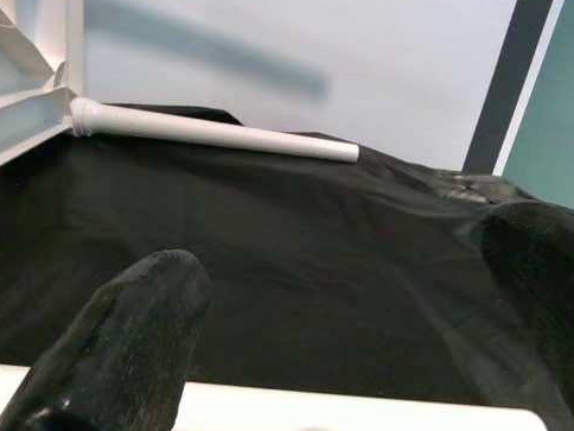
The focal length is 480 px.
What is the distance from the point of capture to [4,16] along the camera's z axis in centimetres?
38.6

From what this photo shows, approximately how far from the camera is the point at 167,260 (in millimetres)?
92

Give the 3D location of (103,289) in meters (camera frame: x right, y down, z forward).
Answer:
(-0.029, 0.012, 0.078)

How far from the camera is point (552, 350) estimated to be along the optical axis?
7.7cm

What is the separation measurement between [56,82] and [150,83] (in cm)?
28.2

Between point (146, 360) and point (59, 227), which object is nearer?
point (146, 360)

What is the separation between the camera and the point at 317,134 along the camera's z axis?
80.8 centimetres

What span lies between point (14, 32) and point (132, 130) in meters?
0.235

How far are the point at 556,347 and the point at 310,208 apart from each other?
0.537m

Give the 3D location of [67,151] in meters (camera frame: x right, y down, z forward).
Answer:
(-0.268, -0.079, 0.589)

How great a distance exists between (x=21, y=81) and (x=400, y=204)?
452 mm

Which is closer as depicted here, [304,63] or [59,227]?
[59,227]

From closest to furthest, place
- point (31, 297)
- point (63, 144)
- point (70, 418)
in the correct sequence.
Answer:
point (70, 418), point (31, 297), point (63, 144)

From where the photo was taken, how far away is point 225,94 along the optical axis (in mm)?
814

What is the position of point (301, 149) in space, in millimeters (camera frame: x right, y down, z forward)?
(23, -99, 710)

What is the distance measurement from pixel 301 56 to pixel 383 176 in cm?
24.3

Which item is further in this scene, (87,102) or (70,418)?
(87,102)

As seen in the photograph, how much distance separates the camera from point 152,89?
2.626ft

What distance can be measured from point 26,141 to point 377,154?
500 millimetres

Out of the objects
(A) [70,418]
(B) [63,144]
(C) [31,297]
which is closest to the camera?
(A) [70,418]

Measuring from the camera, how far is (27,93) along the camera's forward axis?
0.465 metres

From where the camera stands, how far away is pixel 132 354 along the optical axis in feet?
0.226

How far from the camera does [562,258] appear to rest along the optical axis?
0.245 feet
